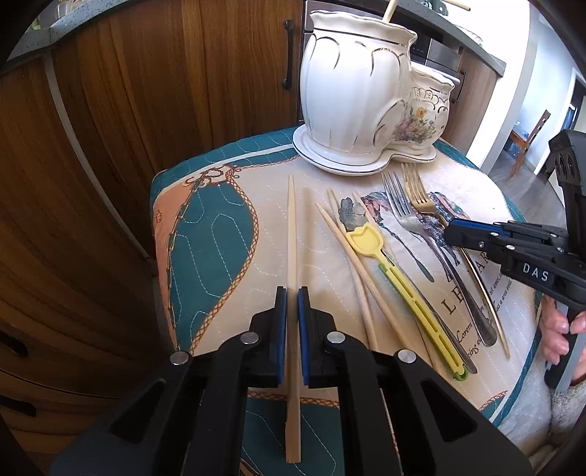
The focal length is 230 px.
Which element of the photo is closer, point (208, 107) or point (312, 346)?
point (312, 346)

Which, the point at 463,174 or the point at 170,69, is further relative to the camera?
the point at 170,69

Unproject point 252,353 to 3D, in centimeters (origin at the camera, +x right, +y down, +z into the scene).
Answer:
(-1.4, 4.0, 7.3)

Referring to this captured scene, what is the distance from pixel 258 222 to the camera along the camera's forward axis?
0.170m

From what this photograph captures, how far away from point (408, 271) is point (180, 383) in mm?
160

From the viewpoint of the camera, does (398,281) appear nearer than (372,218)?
Yes

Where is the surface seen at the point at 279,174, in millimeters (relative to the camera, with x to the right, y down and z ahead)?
(-9, -61, 203)

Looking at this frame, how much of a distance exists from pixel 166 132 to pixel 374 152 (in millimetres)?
381

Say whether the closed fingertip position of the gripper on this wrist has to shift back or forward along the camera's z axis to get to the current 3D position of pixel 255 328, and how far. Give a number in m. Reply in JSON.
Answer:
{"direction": "back", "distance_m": 0.043}

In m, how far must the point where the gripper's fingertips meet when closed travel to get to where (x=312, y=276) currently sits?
0.025

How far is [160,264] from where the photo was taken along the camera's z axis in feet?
0.505

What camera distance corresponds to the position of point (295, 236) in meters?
0.161

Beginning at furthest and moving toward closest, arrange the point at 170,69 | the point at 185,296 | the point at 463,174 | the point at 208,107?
the point at 208,107 > the point at 170,69 > the point at 463,174 > the point at 185,296

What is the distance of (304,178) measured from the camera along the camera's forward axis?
20.3 centimetres

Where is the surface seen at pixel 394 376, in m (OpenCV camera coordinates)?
(0.036, 0.047, 0.061)

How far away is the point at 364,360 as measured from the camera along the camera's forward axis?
6.5cm

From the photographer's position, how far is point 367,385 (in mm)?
54

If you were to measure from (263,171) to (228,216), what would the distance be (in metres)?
0.062

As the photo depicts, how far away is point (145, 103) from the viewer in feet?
0.935

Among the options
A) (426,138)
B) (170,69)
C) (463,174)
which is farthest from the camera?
(170,69)

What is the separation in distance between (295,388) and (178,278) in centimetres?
10.3

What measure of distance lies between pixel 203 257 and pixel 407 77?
204 mm

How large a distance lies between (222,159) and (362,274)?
6.73 inches

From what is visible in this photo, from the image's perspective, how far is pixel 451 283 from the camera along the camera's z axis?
5.73 inches

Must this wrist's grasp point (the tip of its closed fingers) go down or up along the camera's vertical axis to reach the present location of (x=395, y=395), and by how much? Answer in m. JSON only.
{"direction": "down", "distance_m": 0.017}

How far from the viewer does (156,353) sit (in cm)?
42.4

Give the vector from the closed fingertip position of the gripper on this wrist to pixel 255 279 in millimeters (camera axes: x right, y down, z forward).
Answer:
(-22, -9, 13)
